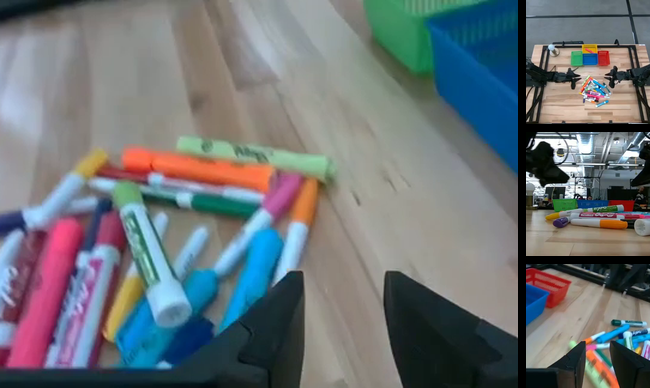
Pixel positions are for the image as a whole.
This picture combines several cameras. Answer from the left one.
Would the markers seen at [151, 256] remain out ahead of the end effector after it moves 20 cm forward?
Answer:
nope
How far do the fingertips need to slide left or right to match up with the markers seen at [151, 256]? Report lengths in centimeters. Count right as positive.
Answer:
-9.7
